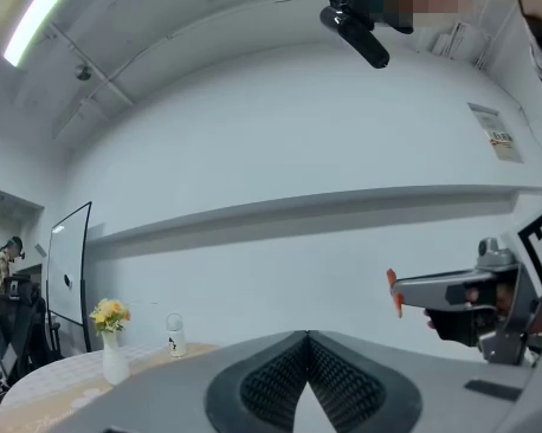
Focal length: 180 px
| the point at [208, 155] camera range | 42.5 in. |
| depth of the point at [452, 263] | 26.5 in. |
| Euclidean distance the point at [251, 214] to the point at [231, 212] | 4.7 in. |
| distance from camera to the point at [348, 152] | 33.4 in. |
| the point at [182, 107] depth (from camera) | 53.5 in. |
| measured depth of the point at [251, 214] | 41.6 in. |
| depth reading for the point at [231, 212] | 39.4 in. |
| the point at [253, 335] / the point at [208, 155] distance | 42.3 in. |
